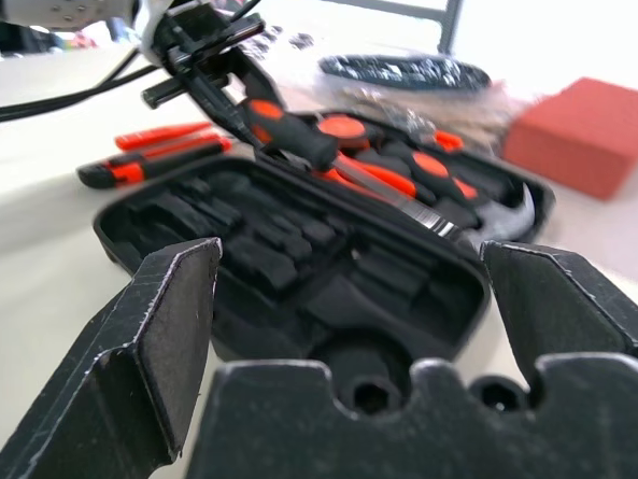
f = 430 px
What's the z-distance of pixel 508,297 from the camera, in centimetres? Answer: 9.2 cm
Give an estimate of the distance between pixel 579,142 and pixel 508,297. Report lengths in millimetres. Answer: 391 mm
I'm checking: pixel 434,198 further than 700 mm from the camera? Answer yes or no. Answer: No
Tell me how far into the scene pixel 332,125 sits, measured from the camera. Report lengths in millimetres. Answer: 419 mm
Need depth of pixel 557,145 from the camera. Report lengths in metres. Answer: 0.416 m
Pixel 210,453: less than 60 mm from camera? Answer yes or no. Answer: Yes
